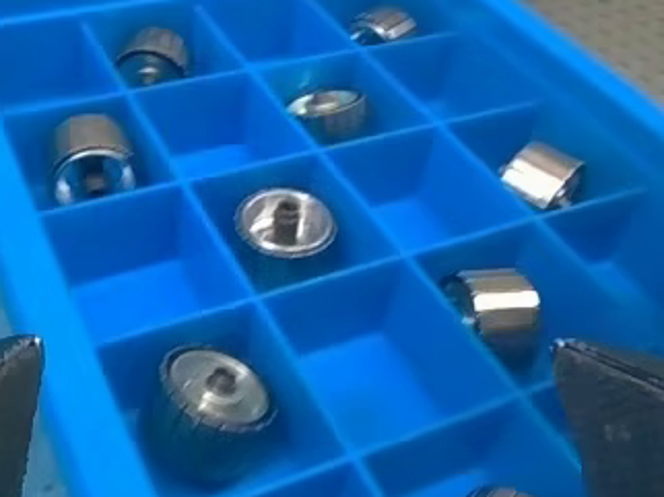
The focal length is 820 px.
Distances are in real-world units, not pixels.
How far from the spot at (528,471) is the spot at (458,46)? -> 20.9 cm.
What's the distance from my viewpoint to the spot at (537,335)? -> 26.2 cm.
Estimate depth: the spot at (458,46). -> 37.3 cm.
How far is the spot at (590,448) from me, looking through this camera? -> 9.9 cm.
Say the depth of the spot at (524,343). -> 26.1 cm.
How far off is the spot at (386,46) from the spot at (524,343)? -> 15.3 cm.
